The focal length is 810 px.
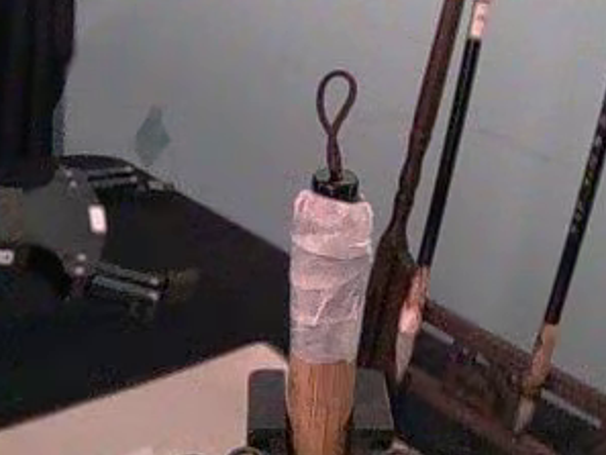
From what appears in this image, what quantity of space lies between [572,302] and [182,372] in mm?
290

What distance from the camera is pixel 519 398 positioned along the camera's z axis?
1.493 feet

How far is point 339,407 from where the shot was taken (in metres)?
0.148

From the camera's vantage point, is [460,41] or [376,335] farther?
[460,41]

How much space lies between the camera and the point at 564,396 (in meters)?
0.438

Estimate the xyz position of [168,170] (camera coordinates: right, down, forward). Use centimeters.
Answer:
(-16.0, -6.9, 94.7)

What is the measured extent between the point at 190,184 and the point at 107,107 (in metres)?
0.192

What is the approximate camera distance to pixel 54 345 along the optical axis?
23.38 inches

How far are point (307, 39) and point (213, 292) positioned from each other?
254mm

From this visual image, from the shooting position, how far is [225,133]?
864 millimetres

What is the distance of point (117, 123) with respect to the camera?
3.324 feet

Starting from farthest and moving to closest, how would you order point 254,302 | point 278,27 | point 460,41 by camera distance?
point 278,27
point 254,302
point 460,41

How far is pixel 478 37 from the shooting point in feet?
1.424

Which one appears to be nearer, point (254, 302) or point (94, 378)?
point (94, 378)

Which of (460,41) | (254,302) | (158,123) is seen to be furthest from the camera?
(158,123)

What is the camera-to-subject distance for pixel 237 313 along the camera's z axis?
2.232 ft

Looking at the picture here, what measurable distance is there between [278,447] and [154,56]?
841 millimetres

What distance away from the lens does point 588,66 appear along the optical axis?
569 mm

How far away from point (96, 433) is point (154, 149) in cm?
50.7

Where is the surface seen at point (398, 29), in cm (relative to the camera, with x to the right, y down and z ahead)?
(8.2, -17.1, 68.0)

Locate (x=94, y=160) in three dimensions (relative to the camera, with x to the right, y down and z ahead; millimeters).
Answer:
(-263, -86, 1006)

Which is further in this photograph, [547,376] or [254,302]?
[254,302]

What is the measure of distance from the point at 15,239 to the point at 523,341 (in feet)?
1.306
